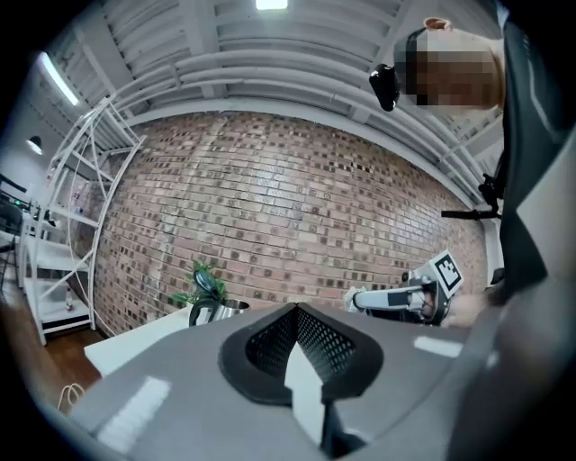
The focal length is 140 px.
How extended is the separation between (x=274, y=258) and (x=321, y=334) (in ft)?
2.236

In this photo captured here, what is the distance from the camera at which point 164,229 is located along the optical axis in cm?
70.3

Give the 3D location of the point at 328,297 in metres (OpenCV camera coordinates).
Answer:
(0.219, 0.378, 0.725)

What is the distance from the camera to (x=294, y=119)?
3.347ft

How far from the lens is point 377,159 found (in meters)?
1.018

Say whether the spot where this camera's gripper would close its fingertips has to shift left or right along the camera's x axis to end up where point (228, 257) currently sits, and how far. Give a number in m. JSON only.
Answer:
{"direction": "left", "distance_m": 0.354}

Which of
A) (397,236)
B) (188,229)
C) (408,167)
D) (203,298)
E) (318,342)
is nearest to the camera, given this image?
(318,342)

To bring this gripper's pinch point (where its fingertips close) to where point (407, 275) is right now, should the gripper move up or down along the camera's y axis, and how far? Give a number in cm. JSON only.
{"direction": "down", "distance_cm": 3.2}

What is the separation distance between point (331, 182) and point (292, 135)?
515 millimetres

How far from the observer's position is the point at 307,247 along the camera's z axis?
778mm

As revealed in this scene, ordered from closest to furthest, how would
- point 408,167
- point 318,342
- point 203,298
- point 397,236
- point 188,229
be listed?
point 318,342 → point 203,298 → point 188,229 → point 397,236 → point 408,167

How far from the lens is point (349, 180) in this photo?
3.023ft

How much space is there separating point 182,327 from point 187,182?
880 mm

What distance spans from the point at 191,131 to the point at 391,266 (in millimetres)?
1961

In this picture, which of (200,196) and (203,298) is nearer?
(203,298)

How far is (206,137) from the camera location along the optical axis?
2.930 feet

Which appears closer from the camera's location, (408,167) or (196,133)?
(196,133)

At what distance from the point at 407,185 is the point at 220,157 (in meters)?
1.621

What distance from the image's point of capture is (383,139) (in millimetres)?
1116

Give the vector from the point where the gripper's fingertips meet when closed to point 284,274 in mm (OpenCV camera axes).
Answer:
(-37, 180, 621)

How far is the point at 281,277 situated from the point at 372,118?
5.960 feet

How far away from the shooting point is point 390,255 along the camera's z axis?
0.826m

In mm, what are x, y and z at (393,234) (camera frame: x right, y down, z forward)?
(768, 18, 866)

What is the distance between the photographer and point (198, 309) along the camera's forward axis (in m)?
0.340

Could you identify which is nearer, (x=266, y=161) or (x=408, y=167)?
(x=266, y=161)

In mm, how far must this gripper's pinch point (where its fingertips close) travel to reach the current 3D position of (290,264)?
649

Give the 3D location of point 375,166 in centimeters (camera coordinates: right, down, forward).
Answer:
(74.0, -57.1, 99.5)
